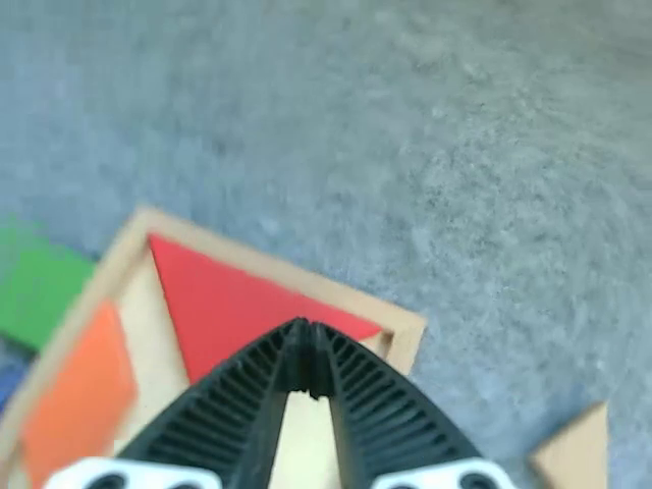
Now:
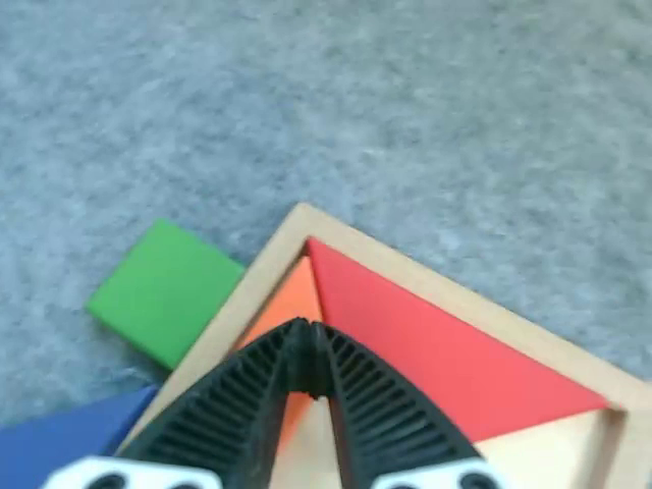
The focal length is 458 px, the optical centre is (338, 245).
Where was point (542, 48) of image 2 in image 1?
[344, 61]
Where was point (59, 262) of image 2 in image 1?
out of view
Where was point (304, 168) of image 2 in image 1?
[147, 179]
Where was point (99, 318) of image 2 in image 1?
out of view
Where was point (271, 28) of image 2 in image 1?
[113, 60]
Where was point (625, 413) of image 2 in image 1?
[393, 334]
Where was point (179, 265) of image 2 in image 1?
[37, 271]
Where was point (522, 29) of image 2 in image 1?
[328, 46]
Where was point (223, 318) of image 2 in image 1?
[77, 308]
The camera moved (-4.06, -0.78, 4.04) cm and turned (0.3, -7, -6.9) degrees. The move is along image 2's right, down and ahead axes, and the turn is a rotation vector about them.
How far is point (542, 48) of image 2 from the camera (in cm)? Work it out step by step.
Same point in image 1: (344, 61)
Lens distortion: small
With the camera's turn undone = (344, 61) rotated by (-0.3, 7, 6.9) degrees = (422, 67)
Parallax in x = 422 - 542 = -120 px
Pixels from centre = 422 - 338 = 84 px
Depth = (focal length * move right - pixels from centre * move ahead) / parallax = (458 * (-4.06) - 84 * 4.04) / (-120) = (-1859.48 - 339.36) / (-120) = -2198.84 / (-120) = 18.3 cm
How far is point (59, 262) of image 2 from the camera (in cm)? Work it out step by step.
Same point in image 1: out of view, so can't triangulate
Depth: about 15.1 cm
